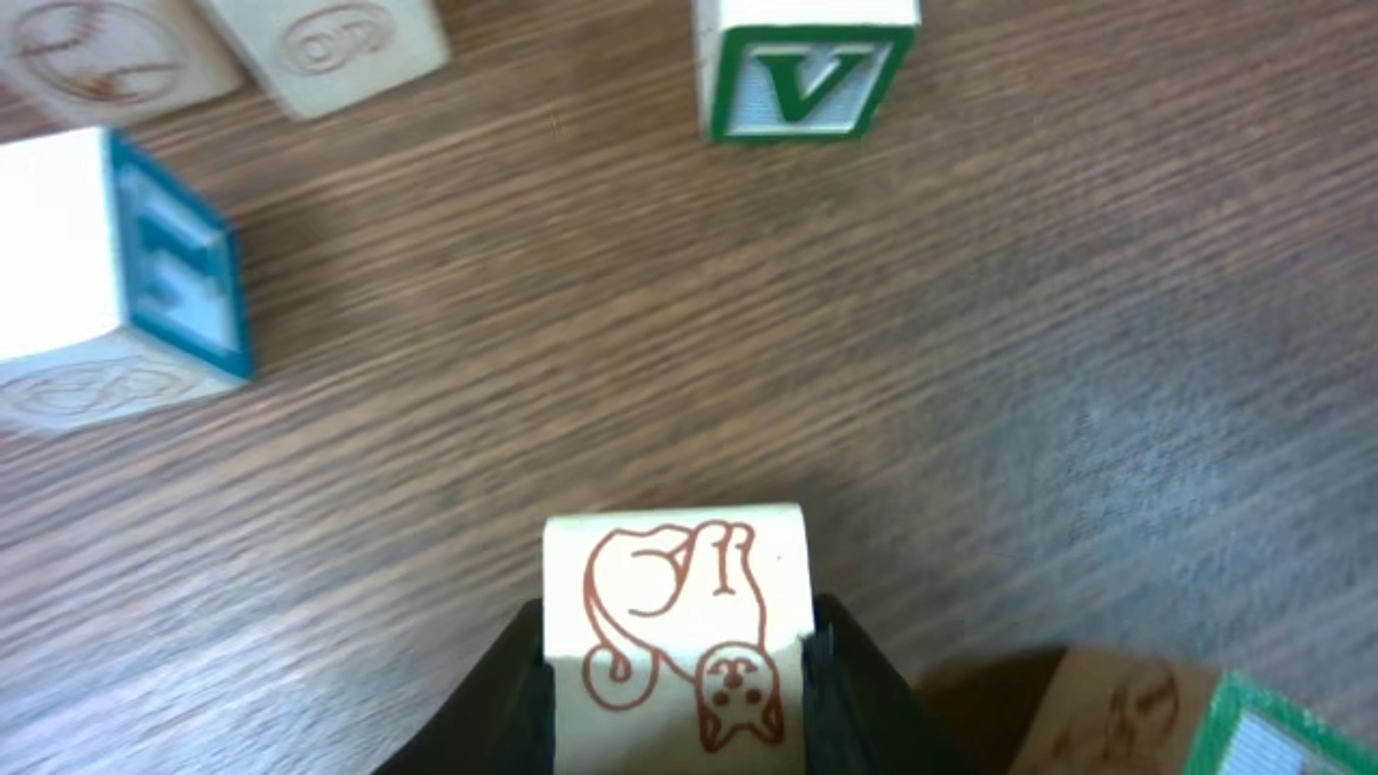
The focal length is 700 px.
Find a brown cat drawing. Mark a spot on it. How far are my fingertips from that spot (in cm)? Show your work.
Where the fingertips would meet: pixel (684, 636), depth ≈ 9.5 cm
Brown cat drawing: pixel (672, 590), depth ≈ 7.9 cm
Forward = object depth - fingertip depth = 7.9 - 9.5 = -1.6 cm
Right of the fingertips ≈ -0.1 cm
Down from the fingertips ≈ -1.1 cm
Distance = sqrt(forward^2 + right^2 + down^2) = sqrt((-1.6)^2 + (-0.1)^2 + (-1.1)^2) = 1.9 cm
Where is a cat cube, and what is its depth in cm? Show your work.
Position in the image: (328, 50)
Edge pixels: (244, 59), (446, 59)
Size in the image = 446 - 244 = 202 px
Real size ≈ 3.2 cm
Depth = focal length * real size / size in the image = 700 * 3.2 / 202 = 11.1 cm
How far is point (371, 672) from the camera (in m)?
0.104
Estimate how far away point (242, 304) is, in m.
0.116
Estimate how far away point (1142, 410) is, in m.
0.120
